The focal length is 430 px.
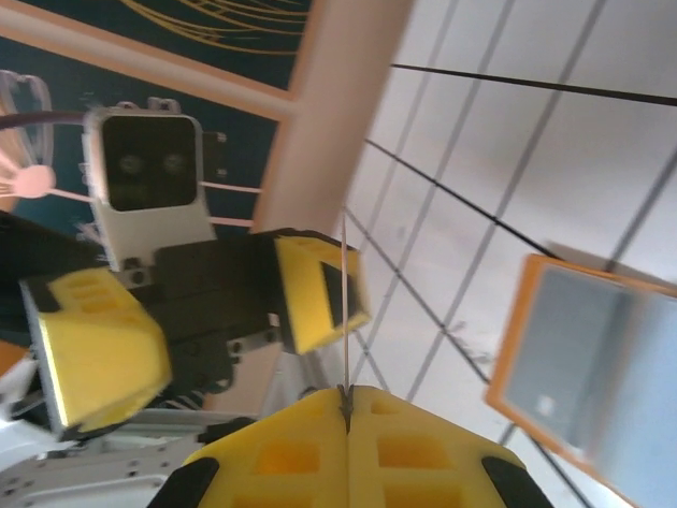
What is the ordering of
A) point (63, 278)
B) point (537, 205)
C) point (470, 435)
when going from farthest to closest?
point (537, 205) > point (63, 278) > point (470, 435)

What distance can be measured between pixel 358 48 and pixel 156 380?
567 mm

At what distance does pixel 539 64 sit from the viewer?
307 millimetres

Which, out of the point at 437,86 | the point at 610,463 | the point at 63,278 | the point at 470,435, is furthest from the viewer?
the point at 437,86

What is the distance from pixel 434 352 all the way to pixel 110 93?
50.4 centimetres

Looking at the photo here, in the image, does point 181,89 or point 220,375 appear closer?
point 220,375

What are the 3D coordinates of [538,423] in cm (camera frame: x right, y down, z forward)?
(11.6, 9.9, 24.3)

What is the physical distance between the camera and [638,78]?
0.772ft

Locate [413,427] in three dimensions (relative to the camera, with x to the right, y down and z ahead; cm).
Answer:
(1.3, 2.9, 7.1)

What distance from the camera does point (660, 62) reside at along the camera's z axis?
0.741 feet

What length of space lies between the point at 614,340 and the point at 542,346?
0.04 metres

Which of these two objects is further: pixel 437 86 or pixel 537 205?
pixel 437 86

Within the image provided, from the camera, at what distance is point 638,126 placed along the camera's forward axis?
0.23 m

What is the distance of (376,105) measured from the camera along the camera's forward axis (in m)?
0.57

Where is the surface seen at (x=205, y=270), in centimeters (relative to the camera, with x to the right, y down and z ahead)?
(-6.4, 0.8, 20.6)

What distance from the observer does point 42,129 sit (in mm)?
537

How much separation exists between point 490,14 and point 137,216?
34.8 centimetres

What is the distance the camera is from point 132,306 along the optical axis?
130 mm

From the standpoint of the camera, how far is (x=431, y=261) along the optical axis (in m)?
0.39

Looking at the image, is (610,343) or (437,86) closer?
(610,343)

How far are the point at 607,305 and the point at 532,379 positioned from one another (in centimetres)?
6.3

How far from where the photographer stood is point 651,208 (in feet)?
0.71

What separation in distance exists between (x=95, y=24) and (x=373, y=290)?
45.9 cm
